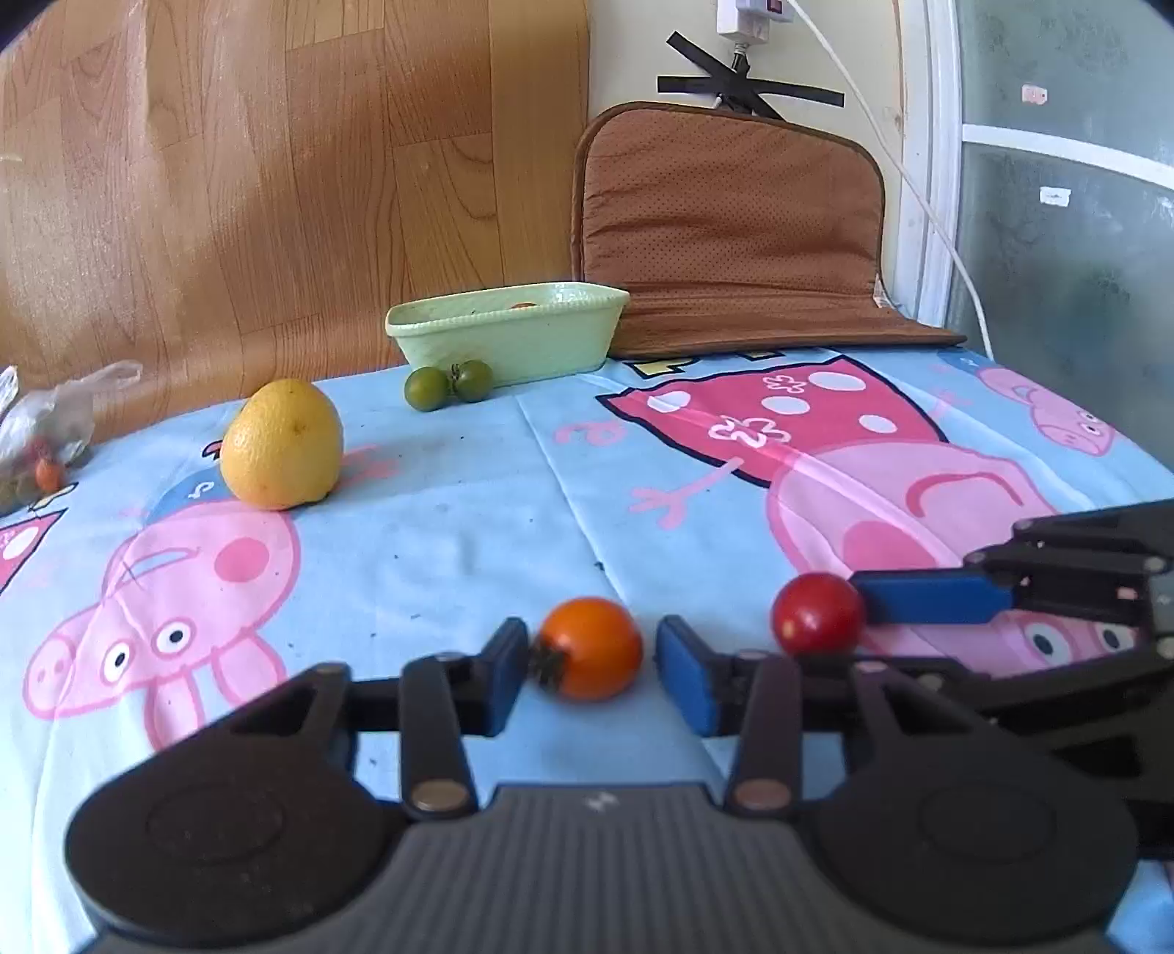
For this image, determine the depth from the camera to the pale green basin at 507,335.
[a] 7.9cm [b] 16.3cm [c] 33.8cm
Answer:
[c]
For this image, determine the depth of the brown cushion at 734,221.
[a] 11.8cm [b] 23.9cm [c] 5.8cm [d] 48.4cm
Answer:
[d]
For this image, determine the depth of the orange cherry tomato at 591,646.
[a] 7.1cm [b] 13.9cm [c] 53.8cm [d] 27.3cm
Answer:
[b]
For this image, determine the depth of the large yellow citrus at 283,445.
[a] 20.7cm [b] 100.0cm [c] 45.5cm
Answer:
[a]
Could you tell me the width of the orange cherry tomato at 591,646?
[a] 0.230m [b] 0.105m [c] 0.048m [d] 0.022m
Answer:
[d]
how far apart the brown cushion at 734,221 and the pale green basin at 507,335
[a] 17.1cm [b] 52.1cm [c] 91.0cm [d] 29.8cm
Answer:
[d]
